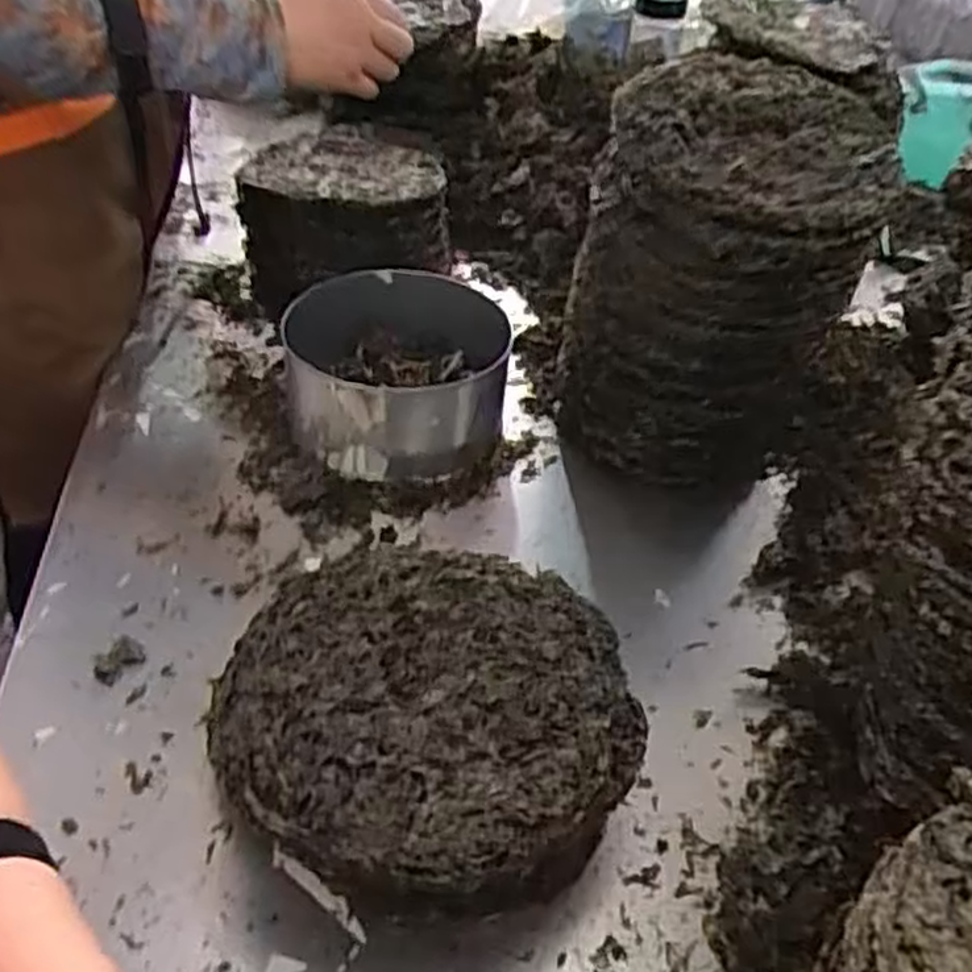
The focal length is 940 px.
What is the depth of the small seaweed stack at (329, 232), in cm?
96.0
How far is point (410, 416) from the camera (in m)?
0.762
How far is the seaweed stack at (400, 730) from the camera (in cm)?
51.3
